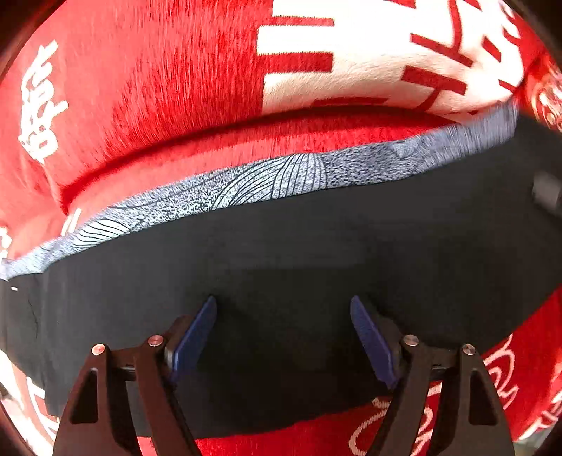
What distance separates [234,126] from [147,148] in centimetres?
9.1

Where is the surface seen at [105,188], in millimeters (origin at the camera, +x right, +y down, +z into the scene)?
(-193, -59, 177)

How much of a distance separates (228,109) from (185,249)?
11.8 cm

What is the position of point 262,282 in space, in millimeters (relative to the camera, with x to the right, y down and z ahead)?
(-12, 25, 132)

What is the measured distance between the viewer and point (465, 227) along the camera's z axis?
0.128 meters

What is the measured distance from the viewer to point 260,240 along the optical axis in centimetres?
14.0

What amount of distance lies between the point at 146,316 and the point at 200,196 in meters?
0.092

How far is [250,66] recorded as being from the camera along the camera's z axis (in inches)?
4.74

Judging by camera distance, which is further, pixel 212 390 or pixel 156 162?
pixel 156 162

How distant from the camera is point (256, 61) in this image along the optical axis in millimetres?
117

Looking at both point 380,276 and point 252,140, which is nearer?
point 380,276

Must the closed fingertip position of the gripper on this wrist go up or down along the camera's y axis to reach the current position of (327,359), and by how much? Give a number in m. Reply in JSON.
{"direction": "down", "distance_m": 0.035}

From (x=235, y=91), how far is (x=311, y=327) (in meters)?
0.176

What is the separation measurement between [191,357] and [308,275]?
0.265 ft

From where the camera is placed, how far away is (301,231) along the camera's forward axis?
0.459 feet

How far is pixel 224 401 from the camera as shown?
0.358ft

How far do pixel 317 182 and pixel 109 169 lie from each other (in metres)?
0.225

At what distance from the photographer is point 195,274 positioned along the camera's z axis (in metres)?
0.135

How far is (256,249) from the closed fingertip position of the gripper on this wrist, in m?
0.035

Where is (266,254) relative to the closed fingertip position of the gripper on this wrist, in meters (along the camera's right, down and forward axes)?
(-0.010, -0.027, 0.006)

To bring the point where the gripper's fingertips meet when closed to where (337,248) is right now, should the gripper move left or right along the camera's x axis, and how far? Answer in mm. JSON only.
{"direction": "right", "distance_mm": 35}

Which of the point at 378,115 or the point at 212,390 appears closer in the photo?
the point at 212,390

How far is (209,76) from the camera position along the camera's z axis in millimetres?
121

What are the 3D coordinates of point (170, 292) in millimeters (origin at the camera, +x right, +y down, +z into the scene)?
(-74, 33, 130)

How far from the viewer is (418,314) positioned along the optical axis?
4.57 inches
